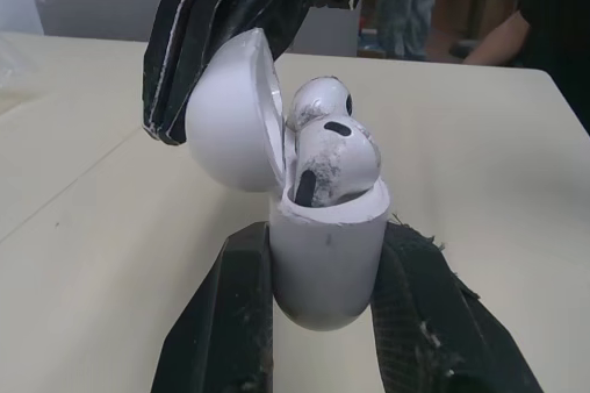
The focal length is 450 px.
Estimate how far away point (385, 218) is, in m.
0.07
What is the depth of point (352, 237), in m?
0.07
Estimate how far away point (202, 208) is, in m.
0.29
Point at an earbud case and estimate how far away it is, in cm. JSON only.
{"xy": [239, 140], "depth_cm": 7.2}
